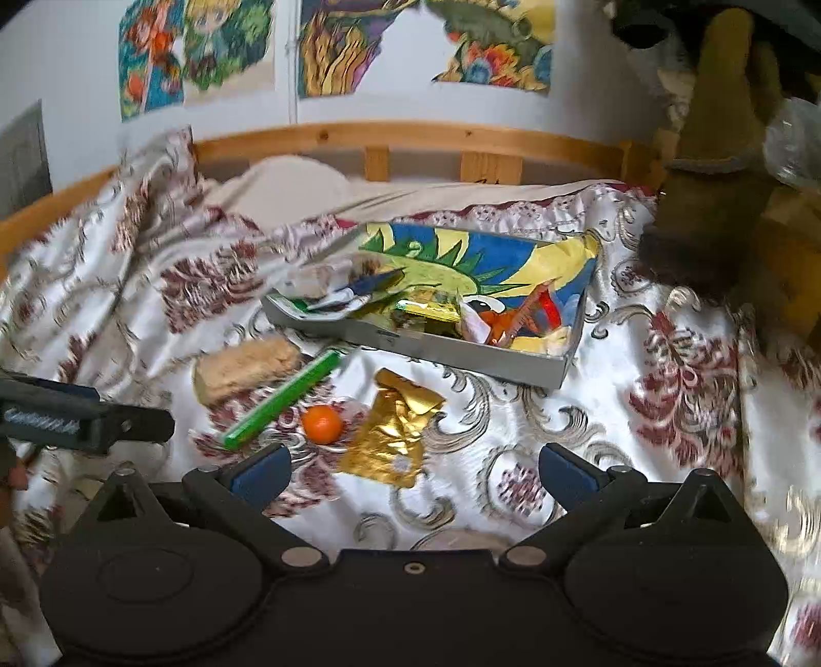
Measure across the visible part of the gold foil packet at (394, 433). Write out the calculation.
Real size ≈ 5.6 cm
Opposite edges: (363, 420), (424, 447)
Apparent size = √((424 - 363)² + (447 - 420)²) = 67 px
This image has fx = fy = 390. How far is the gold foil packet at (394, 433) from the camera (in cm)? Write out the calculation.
Distance from the camera = focal length · real size / apparent size = 390 · 5.6 / 67 = 32.6 cm
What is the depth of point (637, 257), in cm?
41.5
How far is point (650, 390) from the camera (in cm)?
31.0
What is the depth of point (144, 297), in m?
0.416
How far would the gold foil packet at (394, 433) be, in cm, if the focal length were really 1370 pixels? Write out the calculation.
Distance from the camera = focal length · real size / apparent size = 1370 · 5.6 / 67 = 114.5 cm
